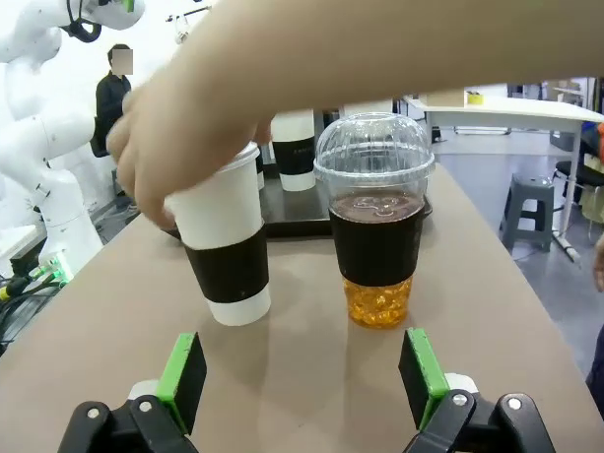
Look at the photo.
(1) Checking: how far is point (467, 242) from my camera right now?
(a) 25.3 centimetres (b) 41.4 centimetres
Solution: b
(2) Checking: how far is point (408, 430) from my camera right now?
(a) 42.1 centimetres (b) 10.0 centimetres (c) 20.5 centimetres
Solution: c
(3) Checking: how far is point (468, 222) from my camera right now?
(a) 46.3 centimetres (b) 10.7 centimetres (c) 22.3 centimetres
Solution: a
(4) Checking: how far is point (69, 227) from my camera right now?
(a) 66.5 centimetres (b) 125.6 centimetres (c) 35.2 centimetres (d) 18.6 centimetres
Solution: a
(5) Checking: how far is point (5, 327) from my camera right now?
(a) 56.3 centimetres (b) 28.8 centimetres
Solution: a
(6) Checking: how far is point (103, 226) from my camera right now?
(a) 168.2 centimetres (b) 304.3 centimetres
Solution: b
